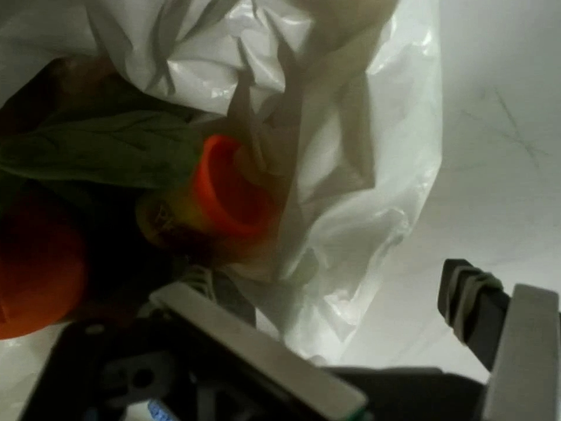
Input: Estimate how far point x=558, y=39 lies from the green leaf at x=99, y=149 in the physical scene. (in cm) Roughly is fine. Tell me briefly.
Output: Measured point to point, the green leaf at x=99, y=149 and point x=558, y=39 are 19cm apart.
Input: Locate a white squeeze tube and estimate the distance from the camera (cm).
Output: I can't answer that: there isn't a white squeeze tube in the photo.
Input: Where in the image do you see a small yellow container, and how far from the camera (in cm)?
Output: x=168, y=217, 20cm
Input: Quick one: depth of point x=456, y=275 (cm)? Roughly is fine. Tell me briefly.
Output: Point x=456, y=275 appears at a camera distance of 16cm.
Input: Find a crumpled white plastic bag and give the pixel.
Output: x=361, y=141
